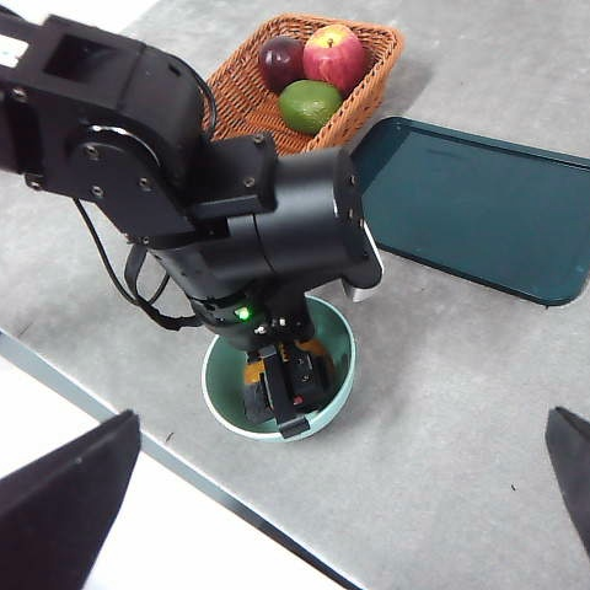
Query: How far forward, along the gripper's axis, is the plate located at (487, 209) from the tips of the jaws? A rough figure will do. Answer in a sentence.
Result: The plate located at (487, 209) is 41 centimeters ahead.
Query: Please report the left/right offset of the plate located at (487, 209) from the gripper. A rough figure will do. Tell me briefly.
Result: Around 14 centimeters to the right.
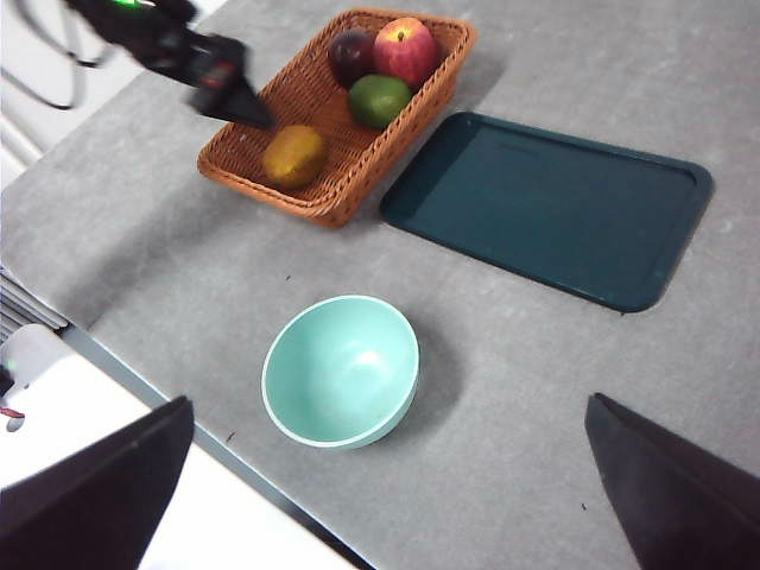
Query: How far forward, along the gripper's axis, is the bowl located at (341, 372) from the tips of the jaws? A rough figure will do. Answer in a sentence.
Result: The bowl located at (341, 372) is 28 centimeters ahead.
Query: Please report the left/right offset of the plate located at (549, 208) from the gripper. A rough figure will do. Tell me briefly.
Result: Around 14 centimeters to the right.
